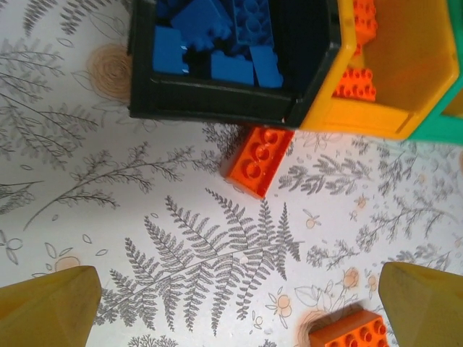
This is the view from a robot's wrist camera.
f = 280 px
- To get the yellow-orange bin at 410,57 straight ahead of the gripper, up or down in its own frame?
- For pointing at the yellow-orange bin at 410,57, the required vertical shift in gripper coordinates is up.
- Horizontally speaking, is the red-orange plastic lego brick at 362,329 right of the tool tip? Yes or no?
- Yes
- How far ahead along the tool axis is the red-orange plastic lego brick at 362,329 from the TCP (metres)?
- Approx. 0.081m.
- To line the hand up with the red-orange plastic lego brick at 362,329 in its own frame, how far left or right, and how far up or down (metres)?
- The gripper should go 0.104m to the right and 0.143m down.
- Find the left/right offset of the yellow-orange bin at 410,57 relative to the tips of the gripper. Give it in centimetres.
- Maybe 15.5cm to the right.
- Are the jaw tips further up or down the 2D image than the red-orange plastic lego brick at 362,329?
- In the 2D image, the jaw tips appear further up.
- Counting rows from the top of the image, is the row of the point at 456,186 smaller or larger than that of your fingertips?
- The row number is smaller for the point at 456,186.
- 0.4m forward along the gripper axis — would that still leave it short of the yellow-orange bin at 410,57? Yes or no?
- No
